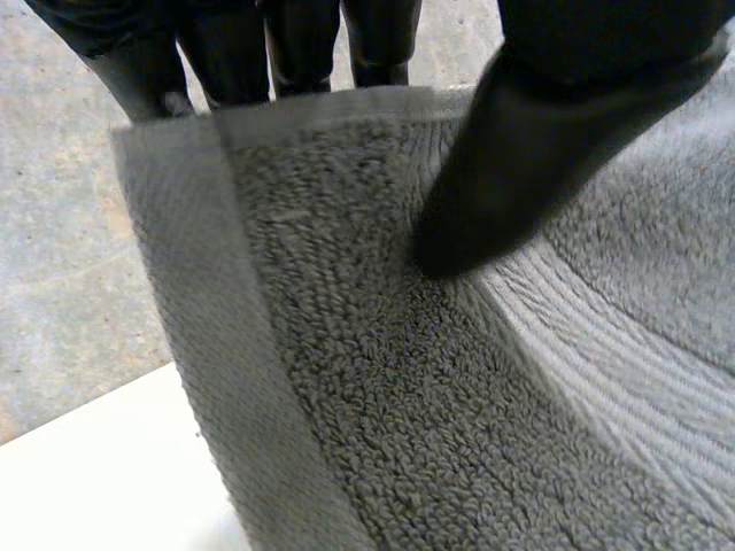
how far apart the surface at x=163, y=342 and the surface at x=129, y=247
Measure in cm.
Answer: 10.2 cm
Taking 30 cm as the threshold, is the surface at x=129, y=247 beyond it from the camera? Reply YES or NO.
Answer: YES
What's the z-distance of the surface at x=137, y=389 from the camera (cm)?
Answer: 42.5 cm
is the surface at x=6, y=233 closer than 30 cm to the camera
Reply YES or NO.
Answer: NO
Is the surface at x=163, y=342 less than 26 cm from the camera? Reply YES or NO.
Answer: NO
